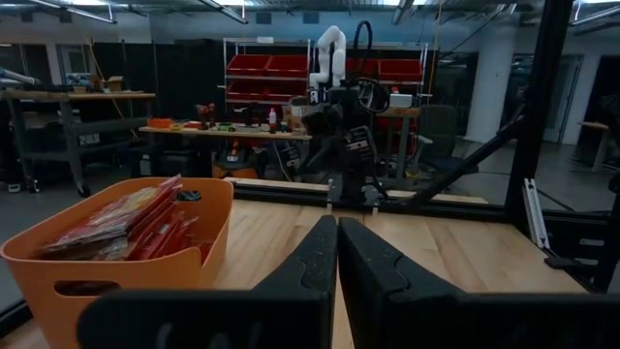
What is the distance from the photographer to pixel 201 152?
2.882 m

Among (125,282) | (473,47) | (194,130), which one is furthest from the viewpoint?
(473,47)

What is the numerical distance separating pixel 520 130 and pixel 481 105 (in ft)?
14.623

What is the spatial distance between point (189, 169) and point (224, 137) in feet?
1.375

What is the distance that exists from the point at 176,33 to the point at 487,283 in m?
5.414

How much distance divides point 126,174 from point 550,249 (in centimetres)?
370.4

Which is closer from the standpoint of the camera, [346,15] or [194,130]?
[194,130]

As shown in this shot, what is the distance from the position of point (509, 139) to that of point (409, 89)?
2.814 m

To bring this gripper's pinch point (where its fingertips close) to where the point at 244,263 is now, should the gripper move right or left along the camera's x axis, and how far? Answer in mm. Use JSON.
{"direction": "left", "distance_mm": 120}

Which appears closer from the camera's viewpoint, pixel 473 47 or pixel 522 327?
pixel 522 327

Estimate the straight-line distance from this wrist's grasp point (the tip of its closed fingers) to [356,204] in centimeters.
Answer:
62.6

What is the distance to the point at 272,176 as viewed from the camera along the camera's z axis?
2.934m

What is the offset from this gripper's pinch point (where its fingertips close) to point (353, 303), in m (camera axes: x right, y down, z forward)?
(0.001, 0.015, -0.024)

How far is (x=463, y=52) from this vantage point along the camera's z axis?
448.5cm

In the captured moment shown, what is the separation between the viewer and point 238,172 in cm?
275.6

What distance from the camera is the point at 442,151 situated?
132.54 inches

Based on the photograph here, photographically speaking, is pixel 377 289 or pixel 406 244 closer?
pixel 377 289

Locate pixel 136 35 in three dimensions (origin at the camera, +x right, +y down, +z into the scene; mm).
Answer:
(-2673, -2155, 4710)

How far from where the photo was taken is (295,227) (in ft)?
2.078

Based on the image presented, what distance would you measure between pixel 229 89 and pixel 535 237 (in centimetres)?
338.3

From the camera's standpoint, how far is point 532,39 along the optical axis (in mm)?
4439

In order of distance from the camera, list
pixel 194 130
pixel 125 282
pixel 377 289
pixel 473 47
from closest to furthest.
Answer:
1. pixel 377 289
2. pixel 125 282
3. pixel 194 130
4. pixel 473 47

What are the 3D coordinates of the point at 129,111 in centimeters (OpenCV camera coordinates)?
(-204.4, -73.2, 347.7)

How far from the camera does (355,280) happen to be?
0.083m

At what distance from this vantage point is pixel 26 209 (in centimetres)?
257.7

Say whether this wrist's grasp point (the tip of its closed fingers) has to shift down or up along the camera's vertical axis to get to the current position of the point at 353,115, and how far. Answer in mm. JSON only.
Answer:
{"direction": "up", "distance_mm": 137}

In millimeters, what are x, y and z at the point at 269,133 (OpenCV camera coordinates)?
(-382, -397, 2823)
